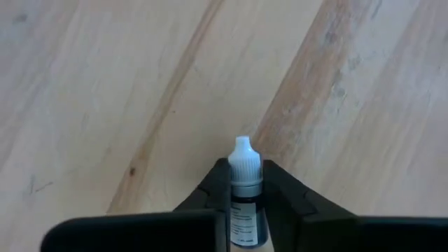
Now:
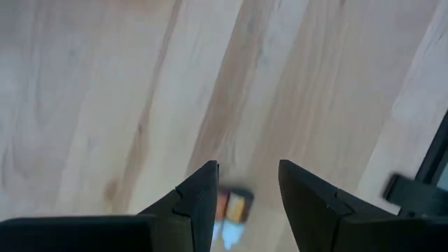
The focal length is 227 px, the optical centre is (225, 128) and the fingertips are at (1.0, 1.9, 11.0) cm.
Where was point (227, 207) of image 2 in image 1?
out of view
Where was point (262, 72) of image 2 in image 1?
[334, 108]
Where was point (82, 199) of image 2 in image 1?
out of view
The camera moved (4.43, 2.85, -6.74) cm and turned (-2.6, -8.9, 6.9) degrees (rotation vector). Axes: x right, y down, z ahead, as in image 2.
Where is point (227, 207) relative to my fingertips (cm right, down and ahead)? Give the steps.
Match in image 1: out of view, so can't triangulate
Depth by eye ≈ 17.3 cm
Right of the camera = (x - centre x) * depth / focal length = (227 - 225) * 17.3 / 227 = 0.2 cm
Down from the camera = (y - centre y) * depth / focal length = (207 - 128) * 17.3 / 227 = 6.0 cm
Offset = (right, down, depth) - fingertips = (0.2, 6.0, 17.3) - (1.0, 1.9, 11.0) = (-0.8, 4.1, 6.3) cm
Between the fingers? no
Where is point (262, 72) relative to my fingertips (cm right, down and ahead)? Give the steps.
Match in image 1: (334, 108)
Lens distortion: small
With the camera's turn undone = (334, 108) rotated by (2.6, 8.9, -6.9) degrees = (378, 79)
Parallax in x = 378 - 262 = 116 px
Pixels from centre = 378 - 225 = 153 px
Depth = (focal length * move right - pixels from centre * move ahead) / parallax = (227 * 4.43 - 153 * (-6.74)) / 116 = (1005.61 - (-1031.22)) / 116 = 2036.83 / 116 = 17.6 cm
Right of the camera = (x - centre x) * depth / focal length = (262 - 225) * 17.6 / 227 = 2.9 cm
Down from the camera = (y - centre y) * depth / focal length = (72 - 128) * 17.6 / 227 = -4.3 cm
Offset = (right, down, depth) - fingertips = (2.9, -4.3, 17.6) - (1.0, 1.9, 11.0) = (1.9, -6.2, 6.6) cm
Between the fingers? no
